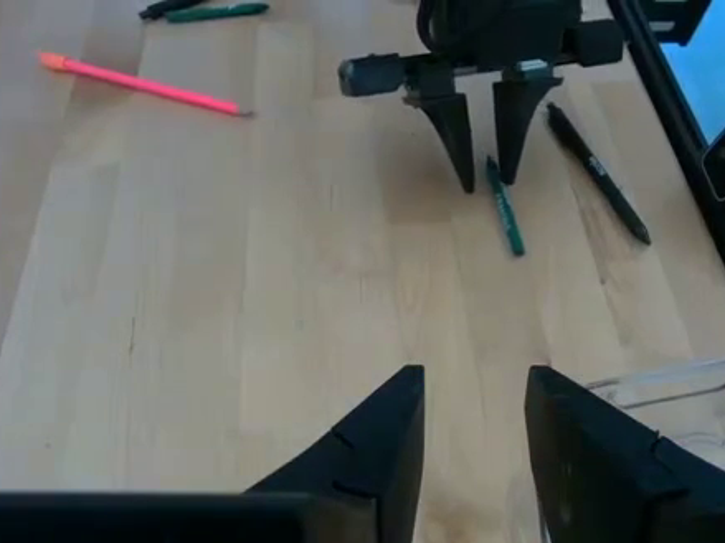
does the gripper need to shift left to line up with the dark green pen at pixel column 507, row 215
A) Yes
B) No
B)
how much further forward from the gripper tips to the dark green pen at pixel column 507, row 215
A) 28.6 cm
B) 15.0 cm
A)
